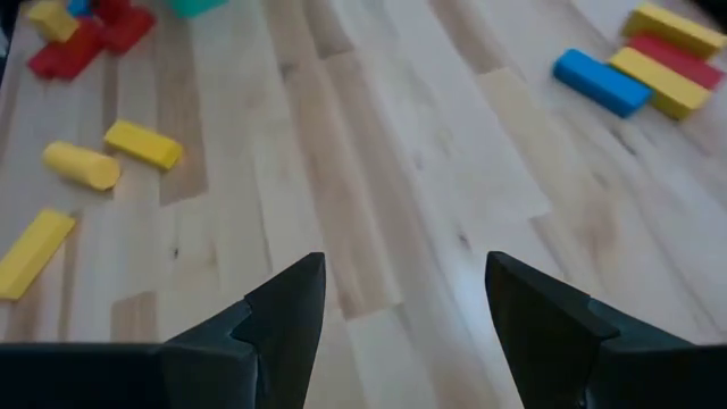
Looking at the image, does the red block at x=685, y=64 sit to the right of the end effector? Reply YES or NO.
YES
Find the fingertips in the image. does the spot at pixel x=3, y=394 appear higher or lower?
lower
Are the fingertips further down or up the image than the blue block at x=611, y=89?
down
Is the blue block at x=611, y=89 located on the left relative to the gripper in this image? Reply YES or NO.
NO
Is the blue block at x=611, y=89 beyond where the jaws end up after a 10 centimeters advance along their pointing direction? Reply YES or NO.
YES
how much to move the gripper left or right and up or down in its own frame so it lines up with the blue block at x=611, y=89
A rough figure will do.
right: 19 centimeters, up: 4 centimeters
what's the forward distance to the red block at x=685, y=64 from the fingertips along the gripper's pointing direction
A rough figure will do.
23 centimeters
